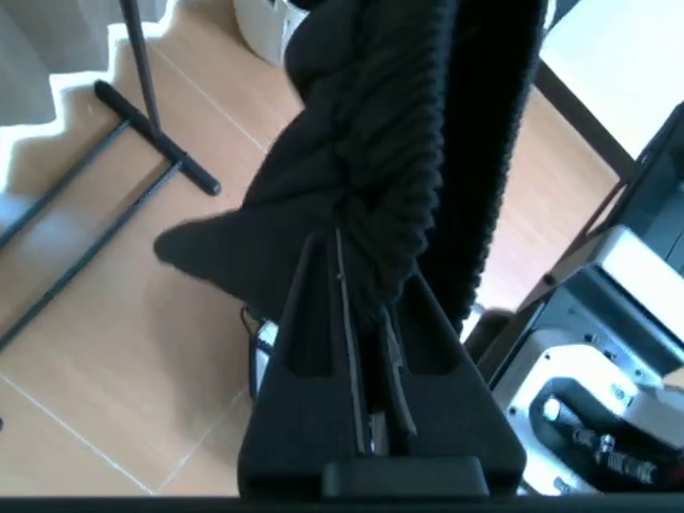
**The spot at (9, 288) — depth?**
about 105.5 centimeters

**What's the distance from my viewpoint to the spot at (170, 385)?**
about 113.2 centimeters

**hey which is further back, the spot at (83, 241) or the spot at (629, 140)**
the spot at (629, 140)

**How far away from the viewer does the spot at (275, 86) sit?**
about 130.3 centimeters

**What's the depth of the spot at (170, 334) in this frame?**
about 114.6 centimeters

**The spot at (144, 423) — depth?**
about 110.4 centimeters

